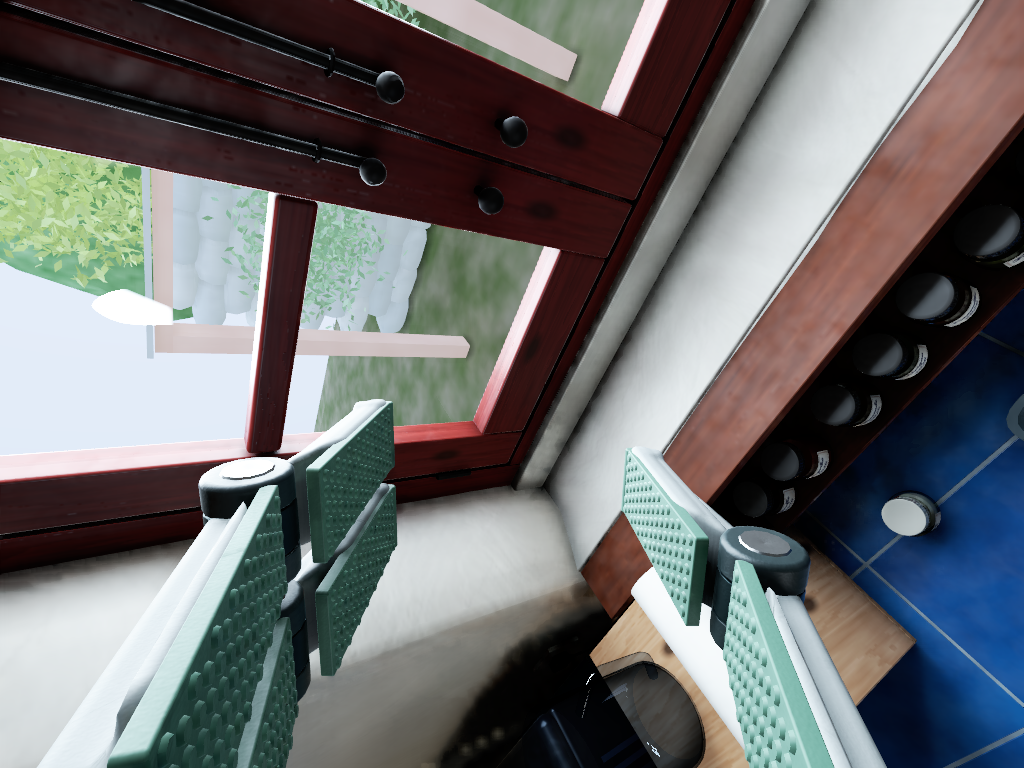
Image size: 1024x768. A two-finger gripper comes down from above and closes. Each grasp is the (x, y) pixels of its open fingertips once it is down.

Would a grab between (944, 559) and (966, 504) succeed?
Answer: No

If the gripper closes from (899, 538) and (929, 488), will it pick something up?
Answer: Yes

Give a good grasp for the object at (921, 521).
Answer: [[891, 489], [938, 537]]

